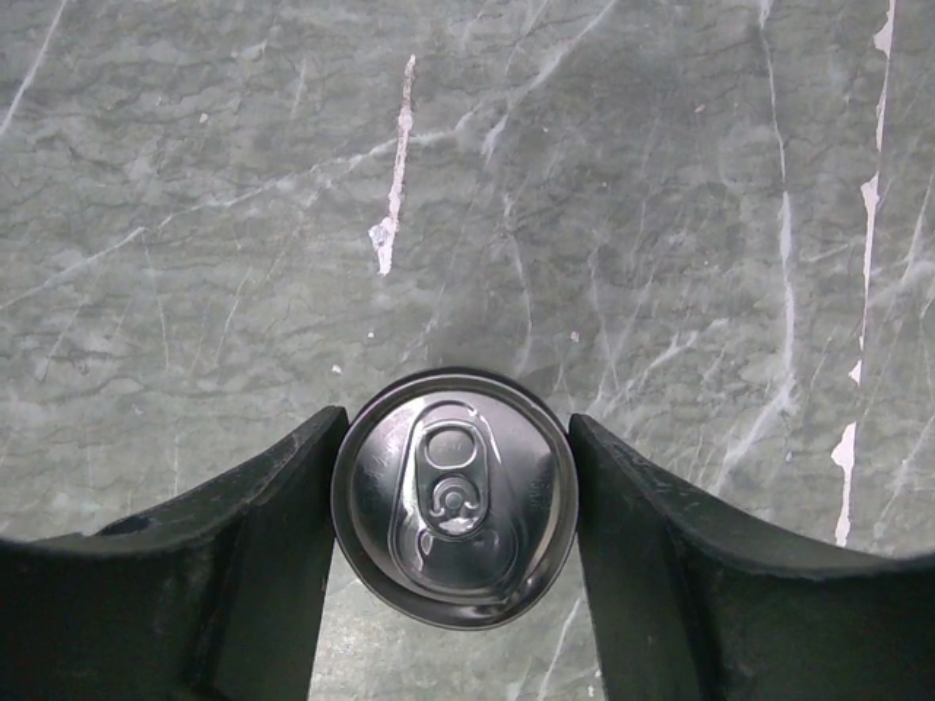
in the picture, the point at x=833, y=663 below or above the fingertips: Below.
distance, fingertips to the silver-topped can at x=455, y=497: 25 mm.
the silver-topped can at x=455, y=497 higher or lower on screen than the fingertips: Lower.
